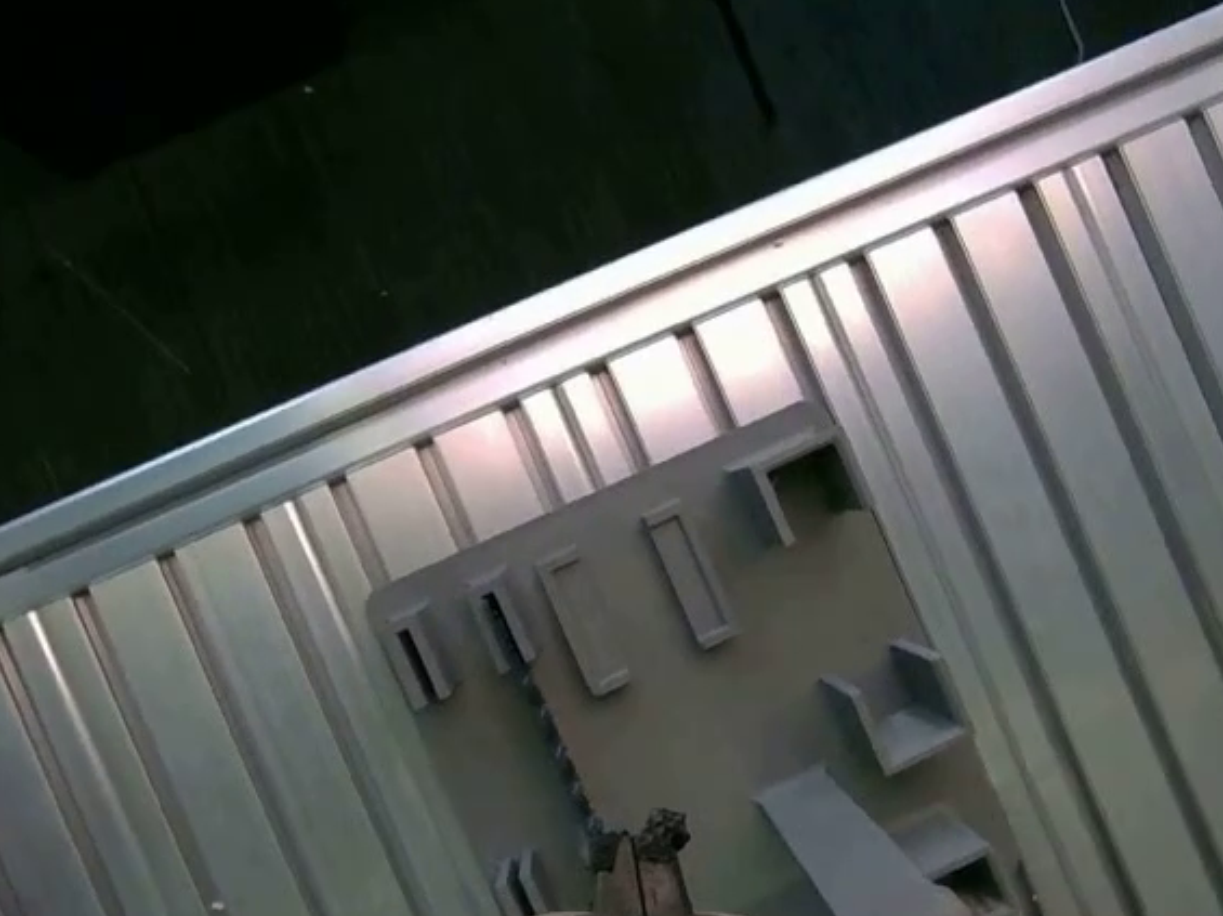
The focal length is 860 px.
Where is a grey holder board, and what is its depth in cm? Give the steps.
Location: (910, 733)
Opposite edges: (854, 729), (945, 682)
Apparent size = √((945 - 854)² + (729 - 682)²) = 102 px
Actual size ≈ 3.9 cm
Depth = focal length · actual size / apparent size = 860 · 3.9 / 102 = 32.9 cm
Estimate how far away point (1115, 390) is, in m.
0.364
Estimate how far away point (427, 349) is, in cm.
36.2
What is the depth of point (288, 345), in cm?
115.7
